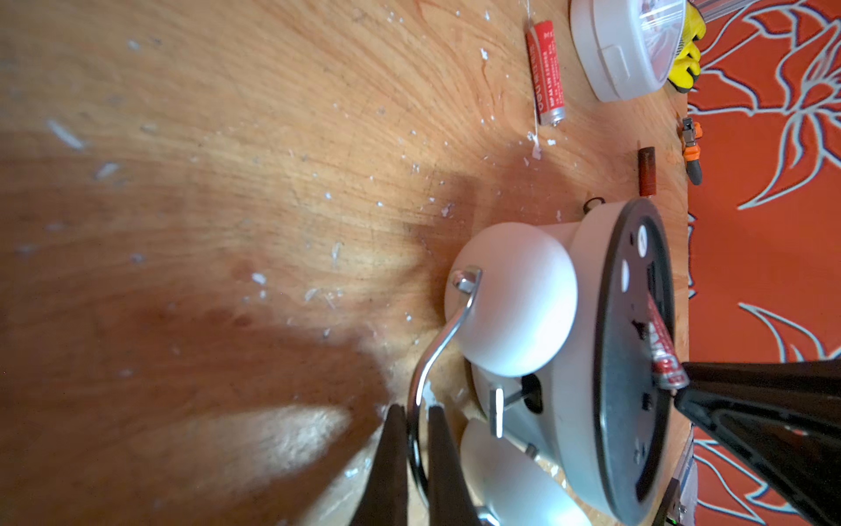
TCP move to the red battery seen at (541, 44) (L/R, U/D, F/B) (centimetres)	right by 6, up by 11, forward by 13
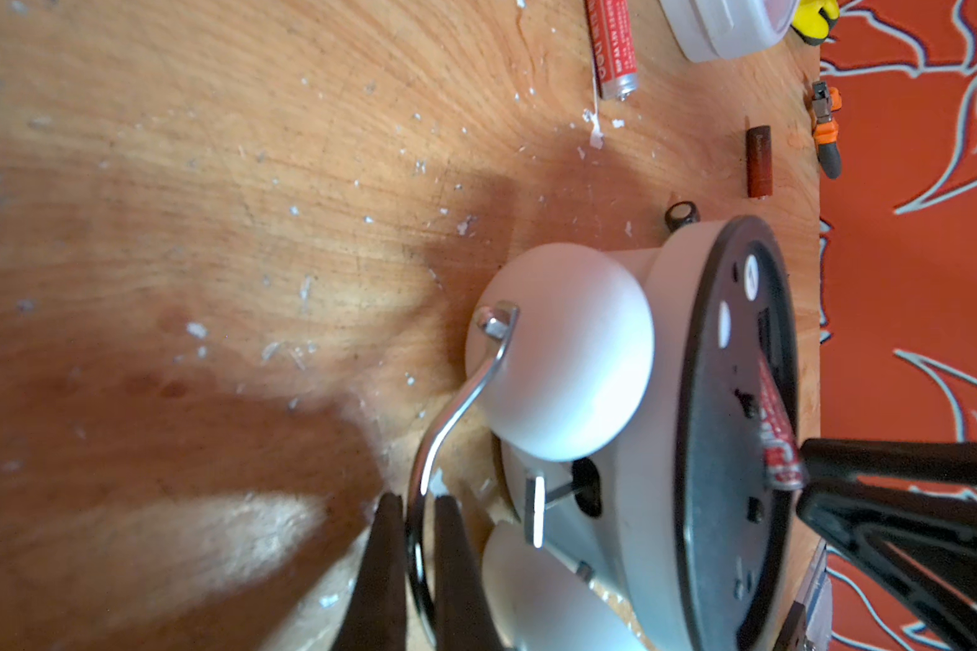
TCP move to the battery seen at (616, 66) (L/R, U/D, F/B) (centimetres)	right by 7, up by 8, forward by 12
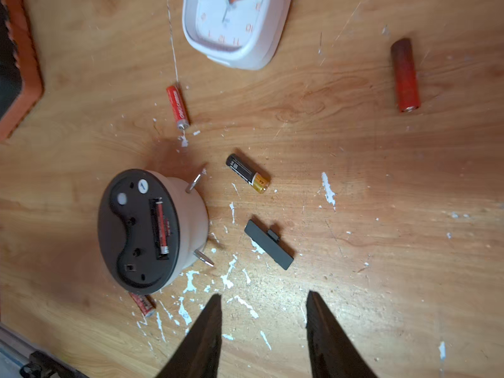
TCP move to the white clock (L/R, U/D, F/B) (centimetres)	left by 3, up by 12, forward by 17
